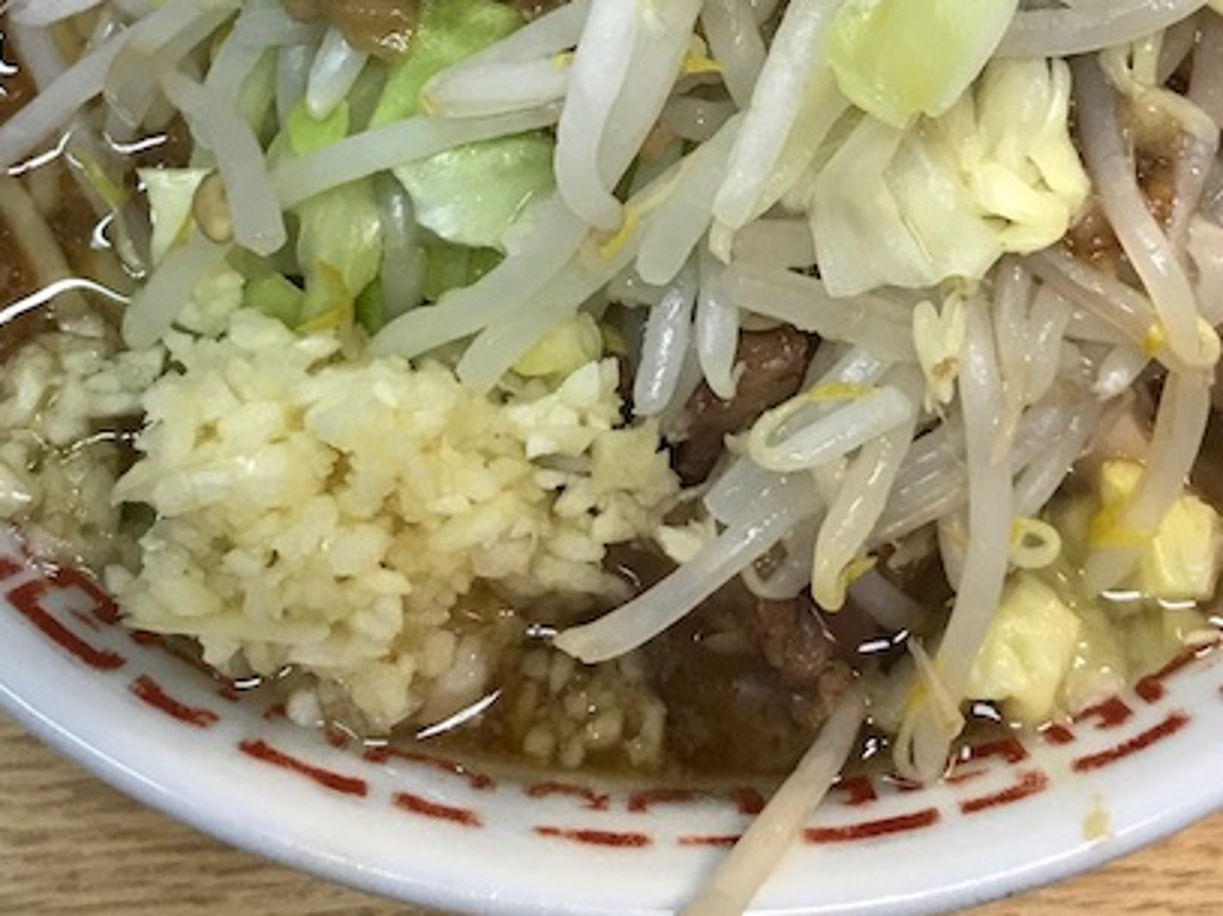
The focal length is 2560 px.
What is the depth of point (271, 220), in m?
0.323
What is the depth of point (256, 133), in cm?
33.0
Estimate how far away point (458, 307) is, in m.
0.313
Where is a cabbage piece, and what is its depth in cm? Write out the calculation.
Pixel: (951, 187)
Opposite edges: (815, 256), (1065, 127)
Span in the image = sqrt((1065 - 815)^2 + (256 - 127)^2) = 281 px
Physical span ≈ 3.4 cm
Depth = focal length * physical span / span in the image = 2560 * 3.4 / 281 = 31.0 cm
